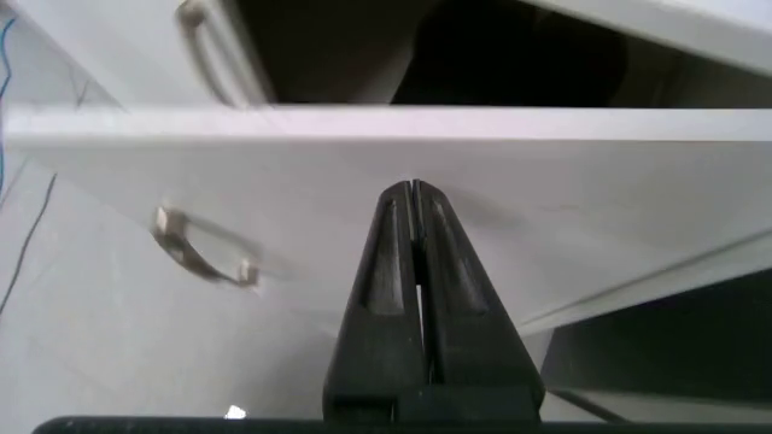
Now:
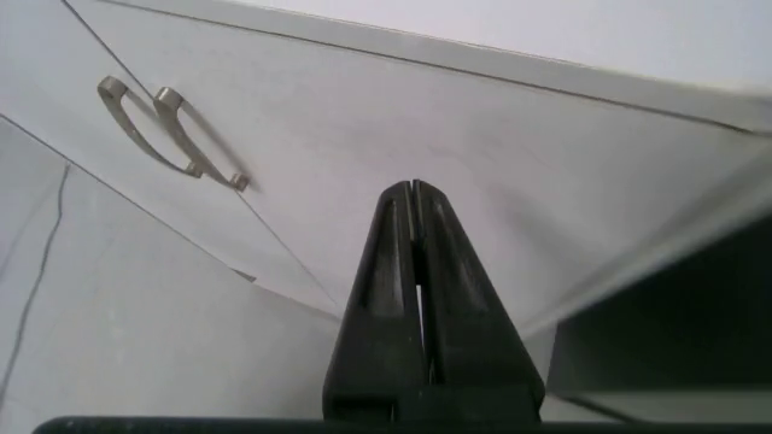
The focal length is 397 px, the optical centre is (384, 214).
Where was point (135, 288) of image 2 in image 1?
[140, 232]
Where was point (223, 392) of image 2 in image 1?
[220, 345]
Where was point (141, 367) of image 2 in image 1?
[140, 310]
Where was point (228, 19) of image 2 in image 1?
out of view
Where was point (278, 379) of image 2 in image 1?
[275, 338]
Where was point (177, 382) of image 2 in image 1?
[175, 330]
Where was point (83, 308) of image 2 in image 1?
[86, 245]
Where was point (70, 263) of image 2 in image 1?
[76, 199]
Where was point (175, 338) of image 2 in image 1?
[176, 286]
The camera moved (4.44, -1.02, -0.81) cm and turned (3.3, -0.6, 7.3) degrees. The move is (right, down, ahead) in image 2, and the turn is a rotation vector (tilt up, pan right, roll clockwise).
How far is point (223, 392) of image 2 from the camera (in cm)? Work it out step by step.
Match in image 1: (220, 345)
Lens distortion: small
With the camera's turn undone = (220, 345) rotated by (-3.3, 0.6, -7.3) degrees = (241, 390)
Parallax in x = 241 - 223 = 18 px
Pixels from centre = 241 - 384 = -143 px
Depth = (focal length * move right - pixels from centre * move ahead) / parallax = (397 * 4.44 - (-143) * (-0.81)) / 18 = (1762.68 - 115.83) / 18 = 1646.85 / 18 = 91.5 cm
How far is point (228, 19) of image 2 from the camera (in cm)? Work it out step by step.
Match in image 1: out of view, so can't triangulate
Depth ~ 16.8 cm
